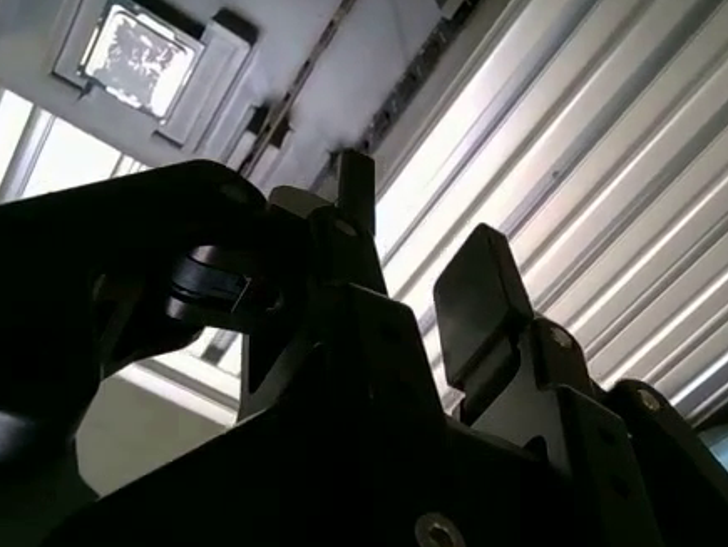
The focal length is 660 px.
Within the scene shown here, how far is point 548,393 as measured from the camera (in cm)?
9.9

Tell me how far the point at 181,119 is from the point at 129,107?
0.079 feet

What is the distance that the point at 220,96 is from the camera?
25.4 cm

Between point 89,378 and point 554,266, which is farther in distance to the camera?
point 554,266

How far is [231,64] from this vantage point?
24.7 cm

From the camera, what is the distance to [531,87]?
0.264 meters

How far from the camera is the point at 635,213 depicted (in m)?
0.293

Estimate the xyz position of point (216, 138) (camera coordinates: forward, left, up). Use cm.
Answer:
(27.0, 6.0, 5.5)

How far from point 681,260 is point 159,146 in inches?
9.47

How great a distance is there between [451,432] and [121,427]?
33.4 cm

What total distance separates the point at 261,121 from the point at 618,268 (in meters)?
0.177

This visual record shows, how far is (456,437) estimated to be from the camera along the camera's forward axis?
8.5cm

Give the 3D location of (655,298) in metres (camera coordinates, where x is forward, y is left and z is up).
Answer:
(0.318, -0.142, -0.012)

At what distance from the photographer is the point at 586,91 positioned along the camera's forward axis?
26.4cm

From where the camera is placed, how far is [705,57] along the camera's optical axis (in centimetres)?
25.5

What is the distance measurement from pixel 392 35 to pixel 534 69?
59 millimetres

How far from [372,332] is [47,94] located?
23.4 centimetres

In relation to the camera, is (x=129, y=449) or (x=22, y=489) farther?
(x=129, y=449)

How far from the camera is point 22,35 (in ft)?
0.832

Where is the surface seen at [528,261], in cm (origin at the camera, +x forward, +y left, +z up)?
(30.9, -7.7, 0.6)

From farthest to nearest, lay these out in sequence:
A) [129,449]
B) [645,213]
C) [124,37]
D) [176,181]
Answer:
[129,449]
[645,213]
[124,37]
[176,181]

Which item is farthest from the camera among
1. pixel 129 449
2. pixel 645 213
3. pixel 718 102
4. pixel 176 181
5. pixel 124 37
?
pixel 129 449

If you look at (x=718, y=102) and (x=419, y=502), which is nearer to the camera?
(x=419, y=502)
